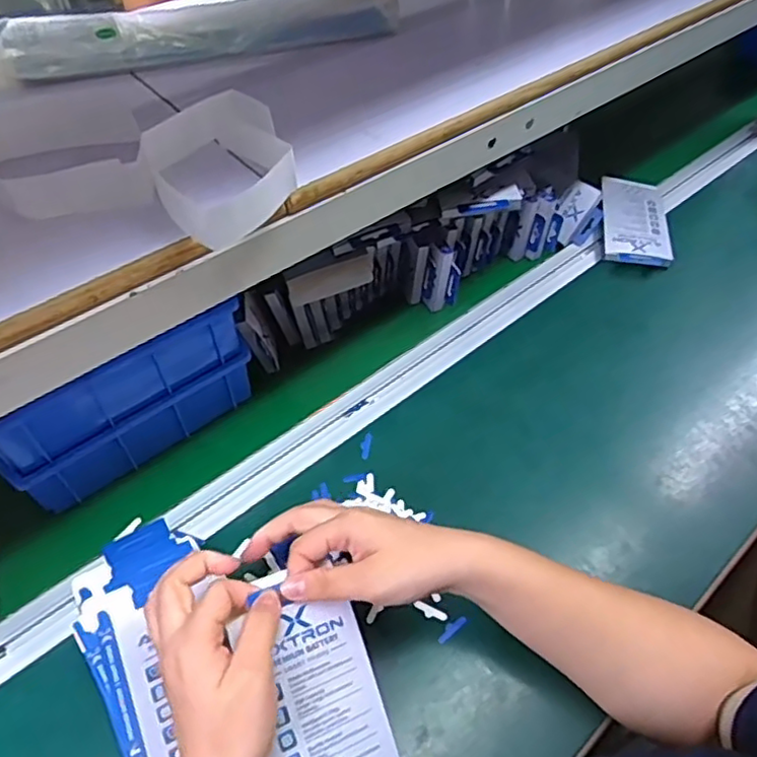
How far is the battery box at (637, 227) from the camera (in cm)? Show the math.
Edge pixels: (637, 182), (637, 264)
Real size ≈ 9.9 cm
Size in pixels = 264 - 182 = 82 px
Focal length ≈ 640 px
Depth = focal length × real size / size in pixels = 640 × 9.9 / 82 = 77.3 cm
